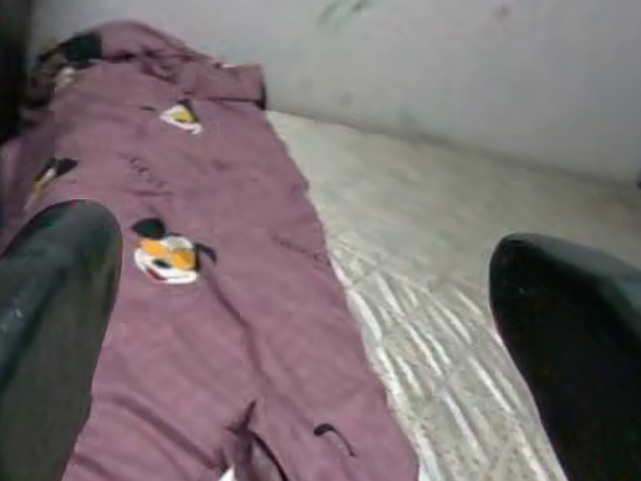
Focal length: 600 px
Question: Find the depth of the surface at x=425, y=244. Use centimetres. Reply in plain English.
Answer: Looking through the camera, the surface at x=425, y=244 is about 113.7 cm away.

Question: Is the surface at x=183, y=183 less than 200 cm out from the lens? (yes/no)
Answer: yes

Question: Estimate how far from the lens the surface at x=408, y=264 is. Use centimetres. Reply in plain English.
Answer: The distance from the camera to the surface at x=408, y=264 is 104.5 cm.

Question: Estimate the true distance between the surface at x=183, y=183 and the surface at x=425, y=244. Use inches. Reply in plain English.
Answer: As the crow flies, the surface at x=183, y=183 to the surface at x=425, y=244 is 18.2 in.

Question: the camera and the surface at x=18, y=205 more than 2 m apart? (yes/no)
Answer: no

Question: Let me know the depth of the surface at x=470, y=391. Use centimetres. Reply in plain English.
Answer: Looking through the camera, the surface at x=470, y=391 is about 80.4 cm away.

